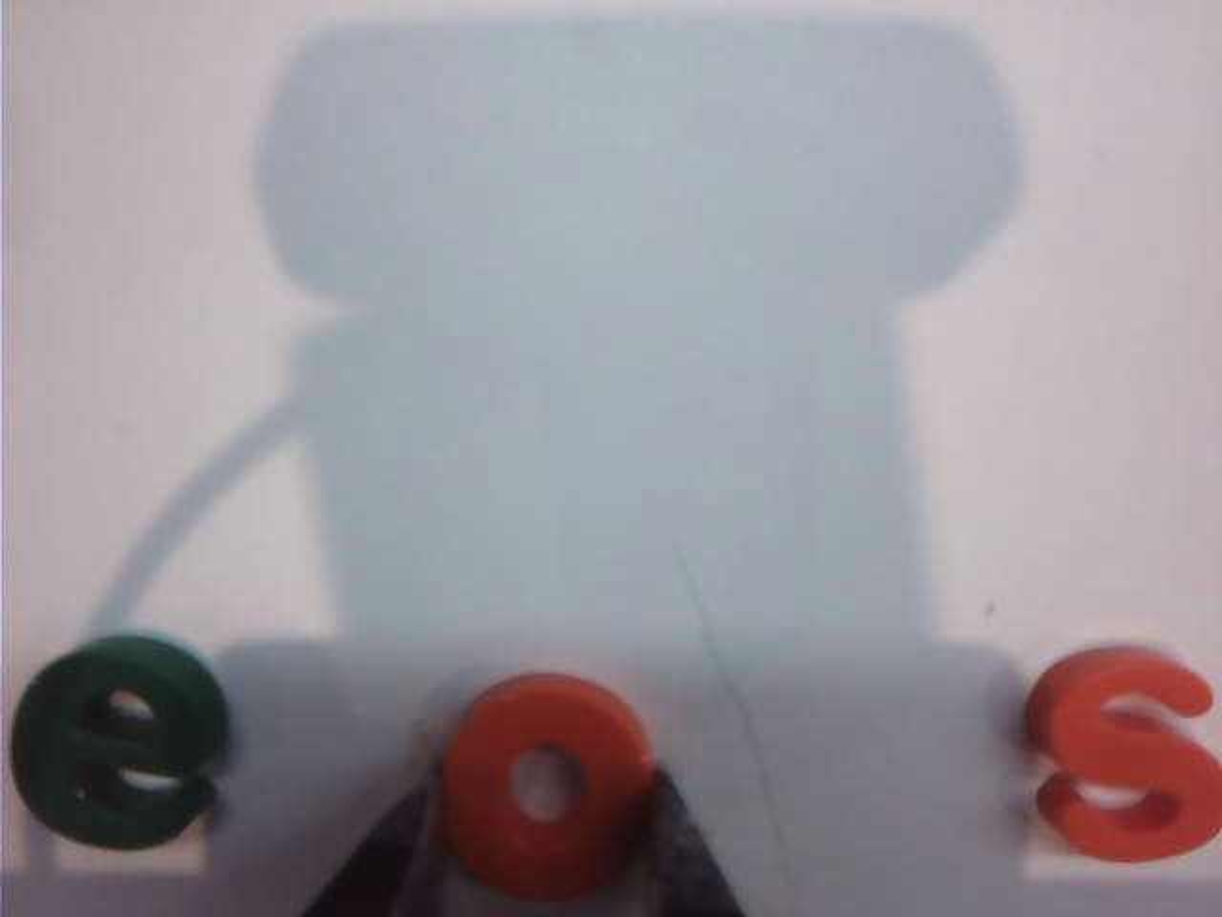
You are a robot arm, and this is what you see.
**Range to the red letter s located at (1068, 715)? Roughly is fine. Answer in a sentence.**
The z-distance from the camera to the red letter s located at (1068, 715) is 89 millimetres.

